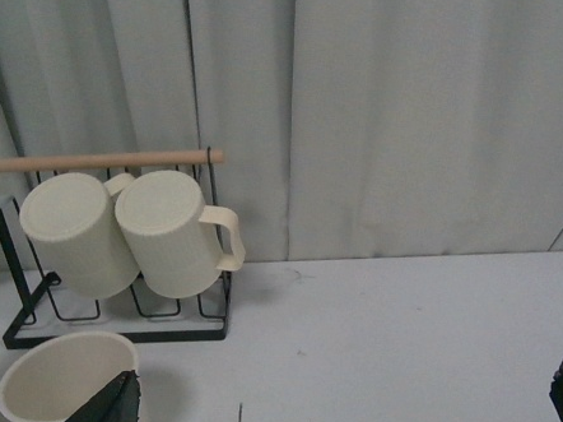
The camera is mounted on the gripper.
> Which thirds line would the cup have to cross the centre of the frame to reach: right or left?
right
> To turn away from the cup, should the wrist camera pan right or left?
right
